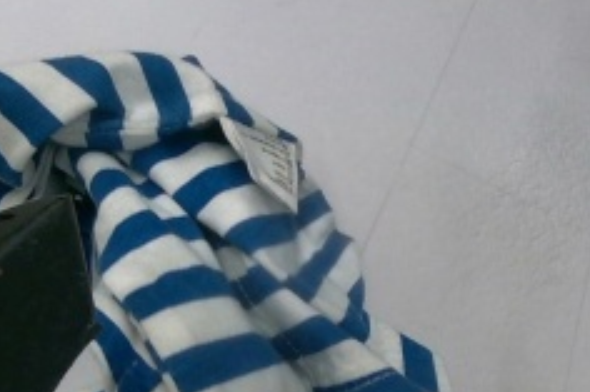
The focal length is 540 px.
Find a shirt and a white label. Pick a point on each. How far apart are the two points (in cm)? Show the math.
Shirt: pixel (218, 295), depth ≈ 12.5 cm
White label: pixel (261, 158), depth ≈ 15.0 cm
Difference across the image ≈ 3.7 cm
Depth difference = 15.0 − 12.5 = 2.5 cm
Distance = √(difference across the image² + depth difference²) = √(3.7² + 2.5²) = 4.5 cm
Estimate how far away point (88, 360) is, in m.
0.17
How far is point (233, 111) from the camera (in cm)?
15.3
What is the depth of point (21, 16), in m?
0.23
